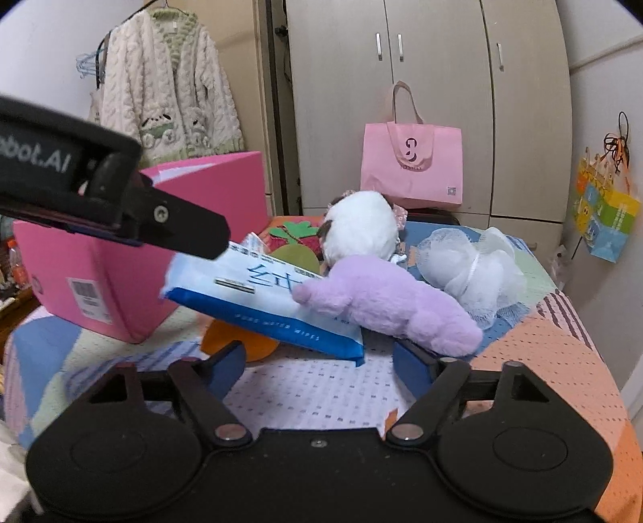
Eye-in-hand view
> i need the depth for the open pink box seen at column 101, row 266
Answer in m. Just the number.
0.169
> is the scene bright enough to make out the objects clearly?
yes, bright and fairly clear
> What's the length of the vector from the white plush seen at column 361, row 225 to the spot at column 95, row 370 in m? Just the number.
0.253
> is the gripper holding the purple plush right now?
no, it's empty
> is the spot seen at column 321, row 394 more distant from the lens than the spot at column 562, row 296
Return a boolean.
false
> Find the distance between the cardigan seen at column 168, row 88 and the camera. Answer in m. Just the number.
0.764
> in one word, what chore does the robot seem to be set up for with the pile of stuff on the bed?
tidying
